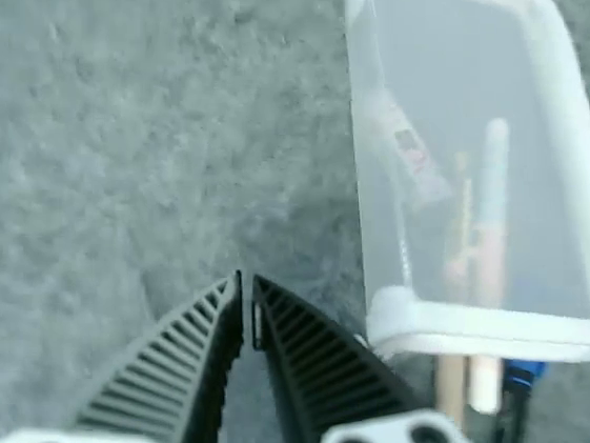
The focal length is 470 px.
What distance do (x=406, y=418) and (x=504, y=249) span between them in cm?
16.4

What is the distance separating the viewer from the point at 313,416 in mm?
82

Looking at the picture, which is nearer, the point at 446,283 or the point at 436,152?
the point at 446,283

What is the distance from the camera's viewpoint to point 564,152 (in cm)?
24.9

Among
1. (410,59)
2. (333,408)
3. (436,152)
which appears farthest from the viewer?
(410,59)

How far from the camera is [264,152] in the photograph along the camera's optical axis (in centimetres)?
23.0

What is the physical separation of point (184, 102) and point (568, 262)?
0.198 metres

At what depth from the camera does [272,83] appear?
24.8 cm

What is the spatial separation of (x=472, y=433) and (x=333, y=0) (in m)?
0.238

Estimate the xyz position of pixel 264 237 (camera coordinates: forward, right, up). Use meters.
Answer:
(0.213, -0.014, -0.007)

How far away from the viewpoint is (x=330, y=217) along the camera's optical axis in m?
0.222

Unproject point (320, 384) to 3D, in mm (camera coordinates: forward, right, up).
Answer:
(89, 5, -31)

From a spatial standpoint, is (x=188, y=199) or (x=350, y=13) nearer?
(x=188, y=199)

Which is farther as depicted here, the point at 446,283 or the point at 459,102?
the point at 459,102

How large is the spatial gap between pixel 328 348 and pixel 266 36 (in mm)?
207

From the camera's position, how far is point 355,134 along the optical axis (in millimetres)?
241

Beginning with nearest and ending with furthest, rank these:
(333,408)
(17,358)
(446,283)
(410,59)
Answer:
(333,408)
(17,358)
(446,283)
(410,59)

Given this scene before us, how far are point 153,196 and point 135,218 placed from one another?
13 millimetres

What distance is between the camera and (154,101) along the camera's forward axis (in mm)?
231

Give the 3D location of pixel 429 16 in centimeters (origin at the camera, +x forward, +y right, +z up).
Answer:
(28.4, 8.0, 12.2)

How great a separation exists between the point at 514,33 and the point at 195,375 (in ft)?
0.954

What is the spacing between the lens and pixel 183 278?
0.200 metres

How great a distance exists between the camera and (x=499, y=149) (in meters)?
0.246
